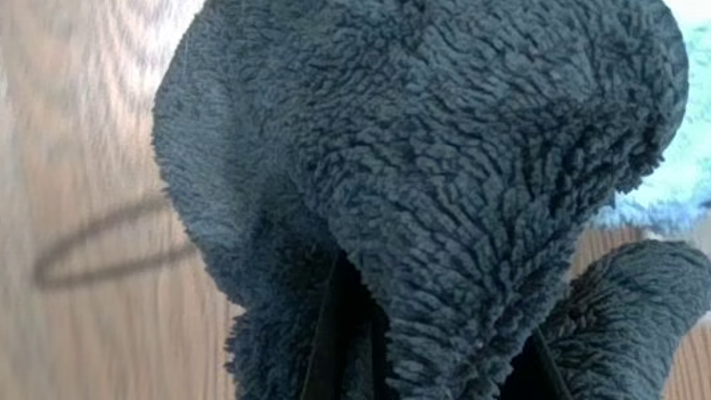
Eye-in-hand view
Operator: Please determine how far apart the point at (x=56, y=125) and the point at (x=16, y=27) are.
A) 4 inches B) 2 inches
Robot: B) 2 inches
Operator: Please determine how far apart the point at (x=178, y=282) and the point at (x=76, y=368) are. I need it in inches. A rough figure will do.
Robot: 3 inches
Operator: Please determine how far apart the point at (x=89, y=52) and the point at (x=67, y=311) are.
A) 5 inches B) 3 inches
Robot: A) 5 inches
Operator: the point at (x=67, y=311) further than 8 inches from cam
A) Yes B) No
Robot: A) Yes
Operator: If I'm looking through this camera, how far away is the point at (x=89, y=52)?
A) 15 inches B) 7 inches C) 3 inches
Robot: A) 15 inches
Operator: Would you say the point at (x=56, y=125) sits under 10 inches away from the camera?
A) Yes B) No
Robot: B) No
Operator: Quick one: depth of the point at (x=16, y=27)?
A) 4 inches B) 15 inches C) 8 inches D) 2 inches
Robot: B) 15 inches
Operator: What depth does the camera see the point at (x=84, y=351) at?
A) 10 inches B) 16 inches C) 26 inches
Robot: B) 16 inches
